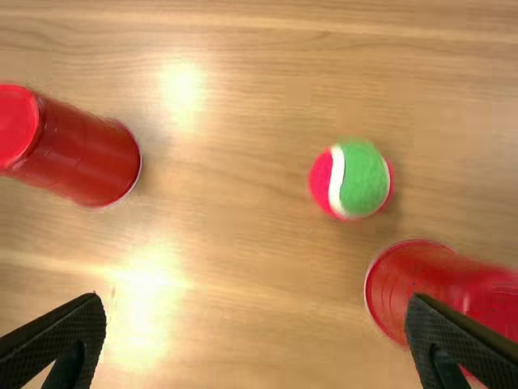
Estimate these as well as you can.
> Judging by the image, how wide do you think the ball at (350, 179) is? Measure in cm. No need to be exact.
6 centimeters
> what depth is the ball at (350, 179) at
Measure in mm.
234 millimeters
